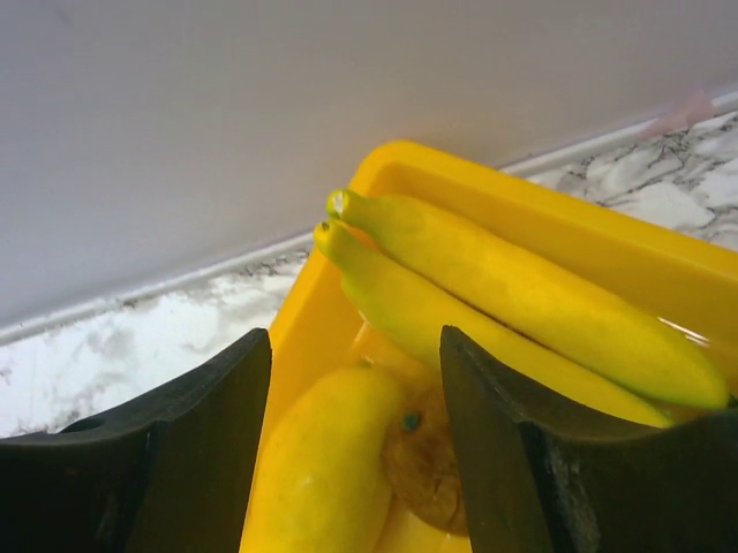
From the lens, the point at (194, 53) is about 159 millimetres away.
From the lens, the point at (391, 502) is about 219 millimetres away.
Relative to the camera, the point at (393, 369) is deeper than the point at (381, 203) by 45 millimetres.
Straight-line distance, the point at (595, 131) to the point at (426, 207): 114 millimetres.
The distance from the camera to the point at (595, 131) is 243 millimetres.
The camera's distance to the point at (319, 356) comes out to 224 millimetres.
